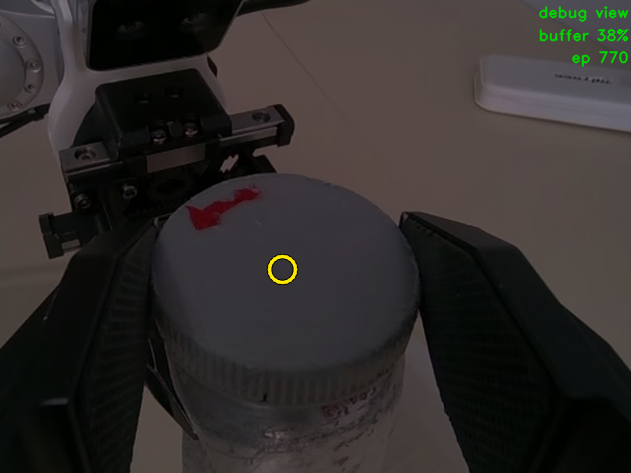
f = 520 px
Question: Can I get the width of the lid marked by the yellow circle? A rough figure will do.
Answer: 4 cm wide.

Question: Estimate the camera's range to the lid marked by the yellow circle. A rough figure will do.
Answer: Somewhere near 9 cm.

